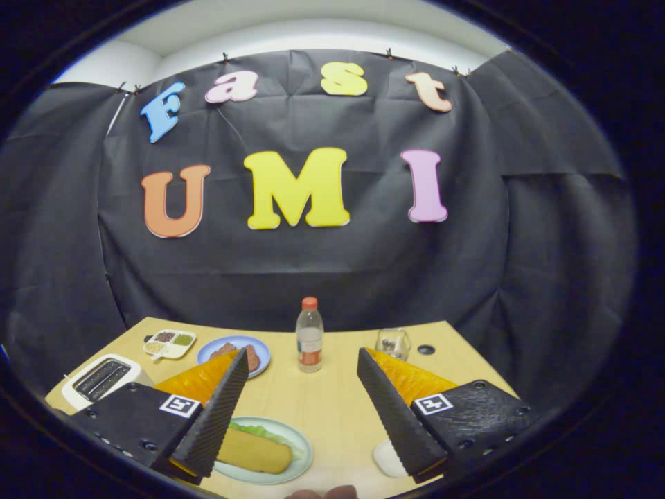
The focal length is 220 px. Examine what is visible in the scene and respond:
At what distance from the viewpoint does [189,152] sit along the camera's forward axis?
644mm

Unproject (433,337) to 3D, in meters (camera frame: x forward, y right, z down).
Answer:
(0.575, 0.313, 0.296)

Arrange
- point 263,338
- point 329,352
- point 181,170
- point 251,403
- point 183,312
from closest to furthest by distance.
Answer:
point 251,403, point 329,352, point 263,338, point 181,170, point 183,312

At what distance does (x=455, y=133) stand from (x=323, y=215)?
69.1cm

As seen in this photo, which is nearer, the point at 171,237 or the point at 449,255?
the point at 171,237

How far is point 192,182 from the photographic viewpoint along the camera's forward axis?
2.195ft

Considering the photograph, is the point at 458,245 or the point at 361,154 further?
the point at 458,245

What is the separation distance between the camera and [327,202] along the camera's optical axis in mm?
730

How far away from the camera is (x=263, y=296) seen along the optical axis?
2.458 feet

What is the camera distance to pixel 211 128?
2.090 ft

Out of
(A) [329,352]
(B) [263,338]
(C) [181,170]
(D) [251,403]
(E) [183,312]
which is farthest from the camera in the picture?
(E) [183,312]

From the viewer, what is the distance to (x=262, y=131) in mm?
665

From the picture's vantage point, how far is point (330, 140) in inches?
27.35

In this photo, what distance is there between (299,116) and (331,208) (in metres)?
0.418

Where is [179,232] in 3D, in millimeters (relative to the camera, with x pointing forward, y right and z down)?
(680, -561, -76)

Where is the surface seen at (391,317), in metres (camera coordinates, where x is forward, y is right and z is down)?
(0.820, 0.239, 0.303)

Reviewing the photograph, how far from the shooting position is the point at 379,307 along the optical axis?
80.5 cm

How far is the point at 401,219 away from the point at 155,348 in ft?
3.036

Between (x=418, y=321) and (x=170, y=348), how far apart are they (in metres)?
0.904

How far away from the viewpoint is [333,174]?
0.716 m

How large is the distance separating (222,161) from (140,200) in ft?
1.312

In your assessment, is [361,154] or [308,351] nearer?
[308,351]

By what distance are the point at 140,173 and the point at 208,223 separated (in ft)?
1.445
